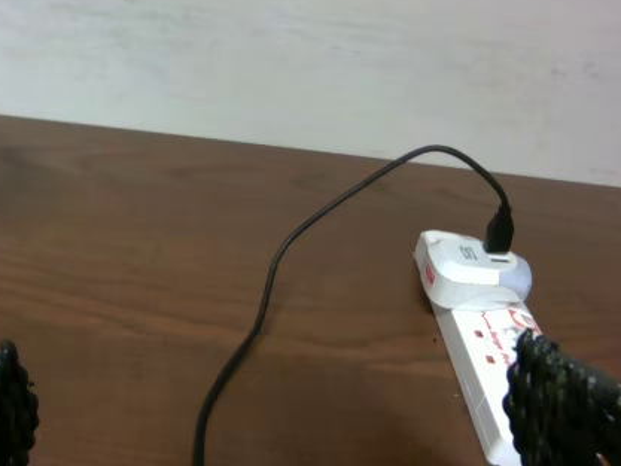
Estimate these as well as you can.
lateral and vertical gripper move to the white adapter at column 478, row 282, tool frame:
right by 146 millimetres, then down by 103 millimetres
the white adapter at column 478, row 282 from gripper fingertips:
275 millimetres
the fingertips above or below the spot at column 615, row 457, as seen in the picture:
above
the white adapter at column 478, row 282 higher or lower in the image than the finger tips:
higher
